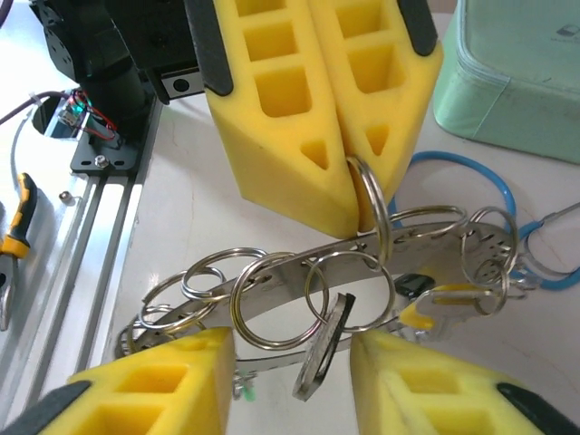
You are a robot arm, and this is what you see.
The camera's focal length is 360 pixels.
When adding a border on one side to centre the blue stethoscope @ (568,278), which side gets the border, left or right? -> right
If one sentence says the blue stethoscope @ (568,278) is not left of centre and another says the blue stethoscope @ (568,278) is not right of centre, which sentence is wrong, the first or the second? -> the second
